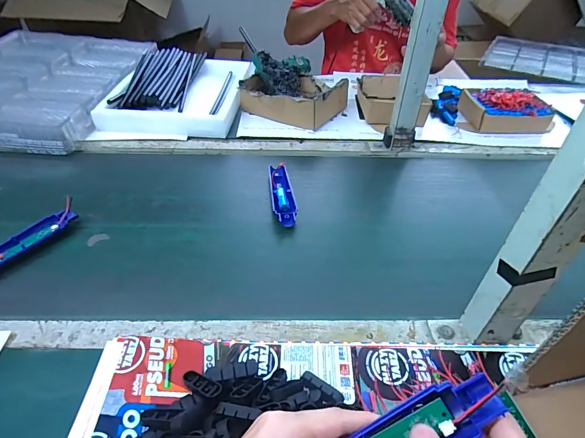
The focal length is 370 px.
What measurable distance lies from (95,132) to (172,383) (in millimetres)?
630

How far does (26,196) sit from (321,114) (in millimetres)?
587

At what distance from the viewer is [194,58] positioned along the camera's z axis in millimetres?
977

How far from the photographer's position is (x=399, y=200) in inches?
26.58

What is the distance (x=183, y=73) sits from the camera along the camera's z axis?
0.923 meters

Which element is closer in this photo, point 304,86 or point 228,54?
point 304,86

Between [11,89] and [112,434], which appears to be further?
[11,89]

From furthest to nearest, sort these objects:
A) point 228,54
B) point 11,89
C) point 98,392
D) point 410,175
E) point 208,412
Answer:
point 228,54, point 11,89, point 410,175, point 98,392, point 208,412

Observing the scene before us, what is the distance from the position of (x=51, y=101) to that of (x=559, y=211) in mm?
1021

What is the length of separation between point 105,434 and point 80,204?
40.3cm

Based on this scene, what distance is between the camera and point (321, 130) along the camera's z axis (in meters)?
0.827

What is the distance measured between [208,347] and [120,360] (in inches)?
3.66

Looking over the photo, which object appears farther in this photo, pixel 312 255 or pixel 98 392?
pixel 312 255

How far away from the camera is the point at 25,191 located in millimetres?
644

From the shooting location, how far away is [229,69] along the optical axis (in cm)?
101.2

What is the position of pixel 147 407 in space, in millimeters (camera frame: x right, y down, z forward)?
(-145, 189, 368)

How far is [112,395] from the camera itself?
372 millimetres

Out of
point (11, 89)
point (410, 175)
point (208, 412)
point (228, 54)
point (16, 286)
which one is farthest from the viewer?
point (228, 54)

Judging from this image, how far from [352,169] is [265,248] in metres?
0.291

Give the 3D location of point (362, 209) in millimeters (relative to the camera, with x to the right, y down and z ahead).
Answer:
(125, -17, 657)

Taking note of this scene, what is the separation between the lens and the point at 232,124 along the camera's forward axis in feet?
2.713

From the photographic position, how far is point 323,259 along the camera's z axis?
606mm

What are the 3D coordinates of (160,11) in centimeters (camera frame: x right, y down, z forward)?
(-67.1, -105.9, 186.9)
